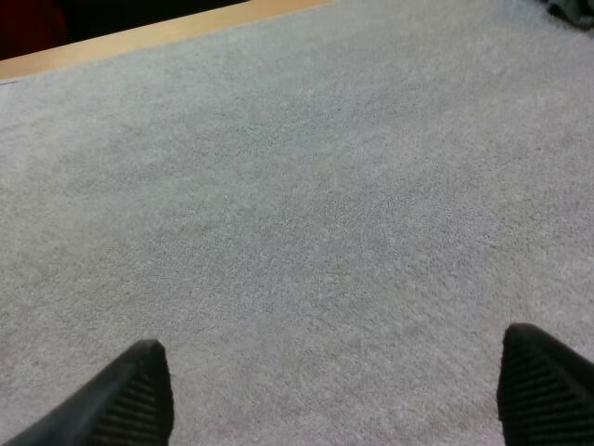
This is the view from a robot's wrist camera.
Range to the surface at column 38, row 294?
About 41.5 cm.
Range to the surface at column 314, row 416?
About 33.1 cm.
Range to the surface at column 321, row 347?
About 36.1 cm.
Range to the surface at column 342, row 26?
About 62.0 cm.
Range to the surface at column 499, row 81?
About 52.4 cm.
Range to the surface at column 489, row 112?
About 49.6 cm.
